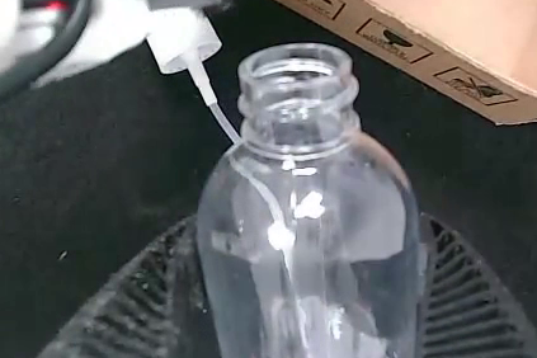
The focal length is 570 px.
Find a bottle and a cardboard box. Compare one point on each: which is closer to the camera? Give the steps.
Bottle: at (309, 248), depth ≈ 11.3 cm
Cardboard box: at (507, 0), depth ≈ 22.7 cm
Comparison: 11.3 < 22.7
Answer: bottle
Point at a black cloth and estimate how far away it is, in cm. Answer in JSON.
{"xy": [22, 207], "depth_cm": 21.1}
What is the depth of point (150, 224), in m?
0.214
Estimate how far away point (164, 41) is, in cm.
20.0
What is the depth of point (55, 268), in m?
0.211
